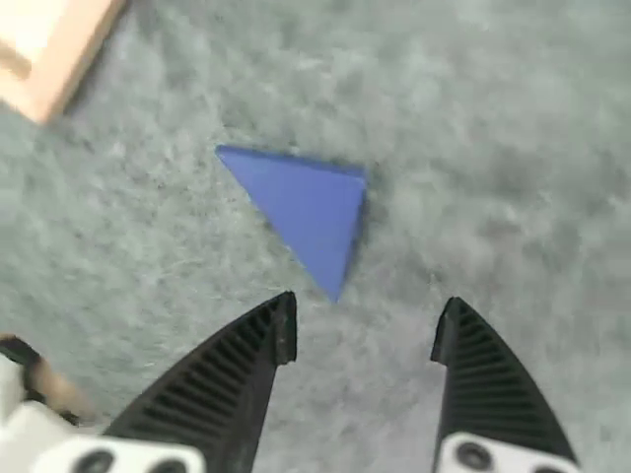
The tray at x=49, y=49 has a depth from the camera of 128 millimeters.
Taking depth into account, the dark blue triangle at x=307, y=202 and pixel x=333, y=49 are 47 millimeters apart.
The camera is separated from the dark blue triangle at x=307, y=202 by 146 millimeters.
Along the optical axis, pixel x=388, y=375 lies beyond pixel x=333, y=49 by 52 millimeters.
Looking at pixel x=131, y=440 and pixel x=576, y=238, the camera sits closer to pixel x=131, y=440.
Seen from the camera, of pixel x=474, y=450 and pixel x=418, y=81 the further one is pixel x=418, y=81.
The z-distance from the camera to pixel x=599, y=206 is 150 millimeters.
